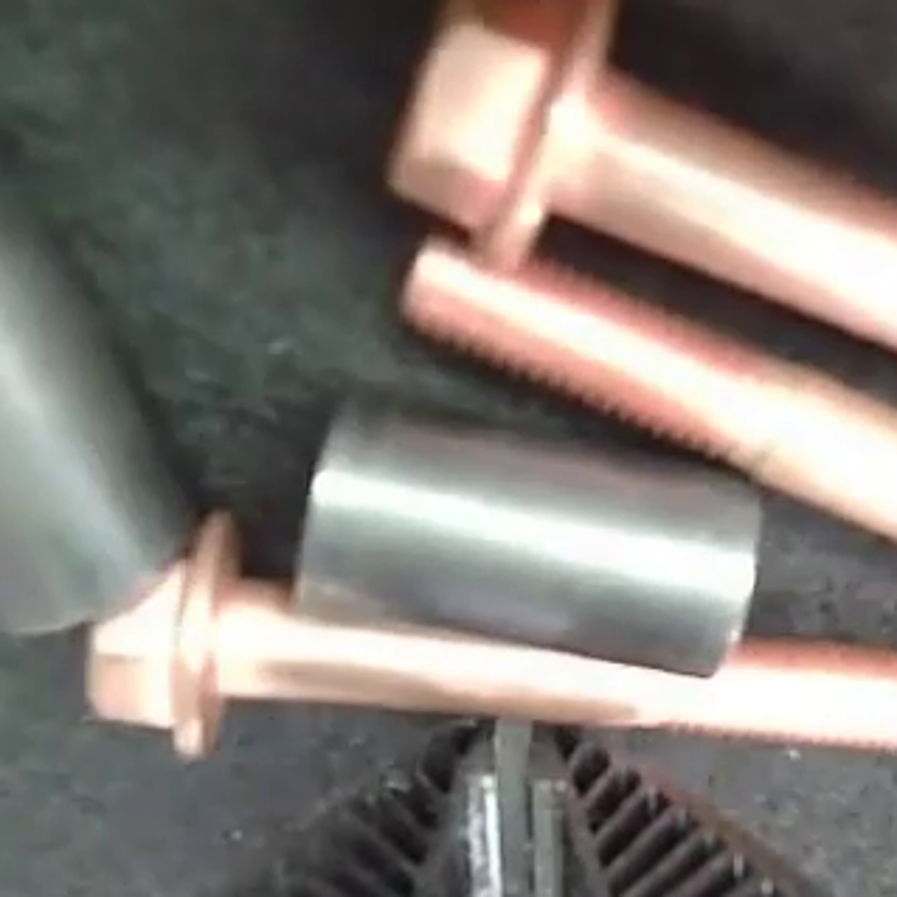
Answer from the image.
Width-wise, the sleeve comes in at 18 mm.
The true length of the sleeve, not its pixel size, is 39 mm.
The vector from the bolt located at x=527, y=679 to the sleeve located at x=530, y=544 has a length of 16 mm.
